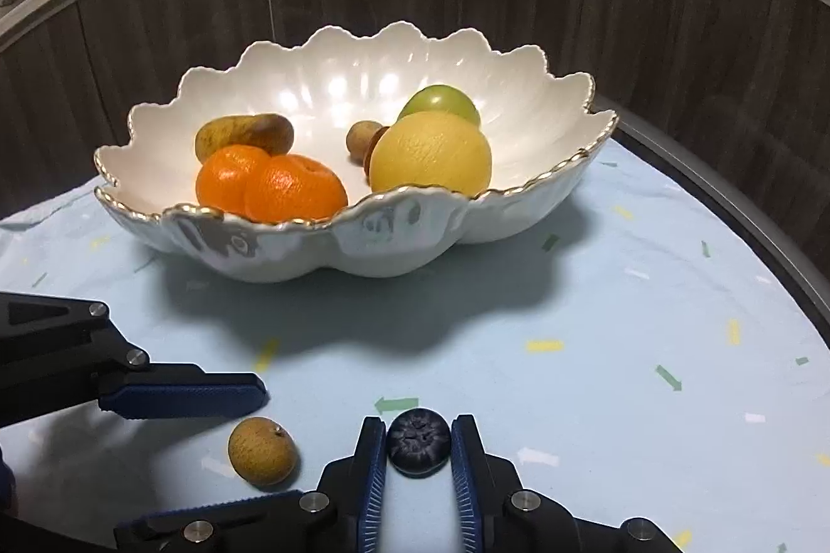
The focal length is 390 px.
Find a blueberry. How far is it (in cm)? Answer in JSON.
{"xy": [418, 442], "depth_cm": 11.5}
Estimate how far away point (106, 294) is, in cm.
16.6
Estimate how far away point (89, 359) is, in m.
0.089
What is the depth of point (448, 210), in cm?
10.5
